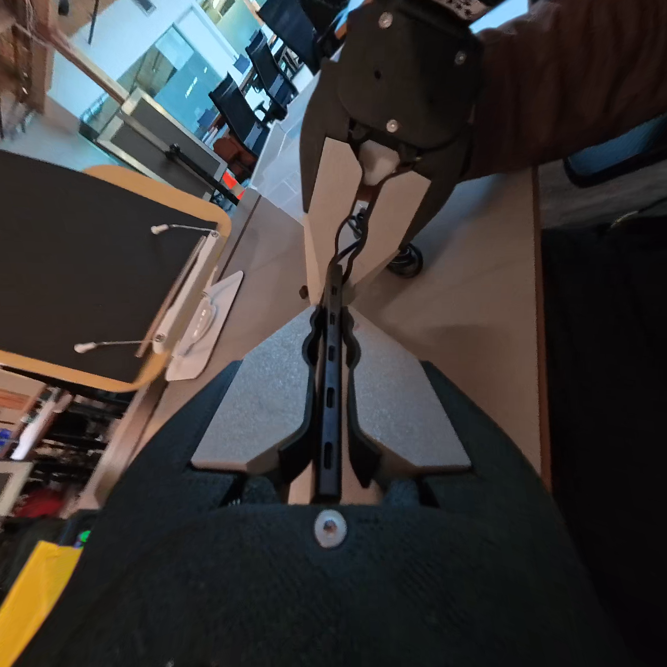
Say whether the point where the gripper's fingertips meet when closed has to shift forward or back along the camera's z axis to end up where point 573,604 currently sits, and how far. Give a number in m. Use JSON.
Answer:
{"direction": "back", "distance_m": 0.108}

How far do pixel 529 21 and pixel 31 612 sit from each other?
0.610 meters

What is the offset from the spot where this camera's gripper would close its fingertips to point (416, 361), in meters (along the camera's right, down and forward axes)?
(0.028, 0.024, -0.058)

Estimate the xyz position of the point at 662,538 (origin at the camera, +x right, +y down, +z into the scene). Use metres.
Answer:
(0.227, 0.141, 0.193)

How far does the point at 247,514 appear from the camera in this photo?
0.052m

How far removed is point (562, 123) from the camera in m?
0.204

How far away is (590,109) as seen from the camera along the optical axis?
19.7 cm

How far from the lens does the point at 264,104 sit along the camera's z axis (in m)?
3.448

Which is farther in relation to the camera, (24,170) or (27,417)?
(27,417)

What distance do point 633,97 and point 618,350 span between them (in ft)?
0.636

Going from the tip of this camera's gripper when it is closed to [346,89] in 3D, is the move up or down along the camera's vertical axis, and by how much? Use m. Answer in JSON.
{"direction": "up", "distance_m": 0.107}

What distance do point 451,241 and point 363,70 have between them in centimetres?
14.9

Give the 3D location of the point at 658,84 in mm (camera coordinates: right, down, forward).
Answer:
(216, -165, 186)

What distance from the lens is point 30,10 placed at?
360.9 centimetres

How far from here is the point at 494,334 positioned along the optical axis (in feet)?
0.613

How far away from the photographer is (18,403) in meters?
3.426

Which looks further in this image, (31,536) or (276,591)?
(31,536)

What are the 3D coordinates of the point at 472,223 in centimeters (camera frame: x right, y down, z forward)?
(12.0, -9.5, 24.1)

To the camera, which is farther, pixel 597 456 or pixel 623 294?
pixel 623 294

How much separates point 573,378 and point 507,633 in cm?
29.8

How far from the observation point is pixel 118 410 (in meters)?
1.668

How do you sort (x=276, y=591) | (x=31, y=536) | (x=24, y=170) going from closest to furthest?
1. (x=276, y=591)
2. (x=31, y=536)
3. (x=24, y=170)

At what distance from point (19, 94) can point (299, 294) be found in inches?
319.25

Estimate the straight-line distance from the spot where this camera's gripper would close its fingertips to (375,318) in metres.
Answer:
0.118

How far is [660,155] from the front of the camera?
238 mm

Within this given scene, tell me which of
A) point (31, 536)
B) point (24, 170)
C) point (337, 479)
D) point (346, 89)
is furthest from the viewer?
point (24, 170)

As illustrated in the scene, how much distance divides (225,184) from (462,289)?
2.141 m
